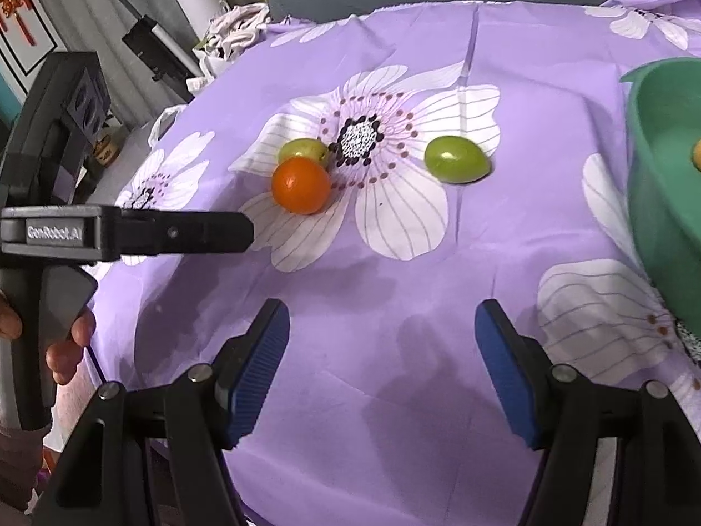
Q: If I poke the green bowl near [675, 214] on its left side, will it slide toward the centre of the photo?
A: No
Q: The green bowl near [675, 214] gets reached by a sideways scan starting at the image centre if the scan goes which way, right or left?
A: Right
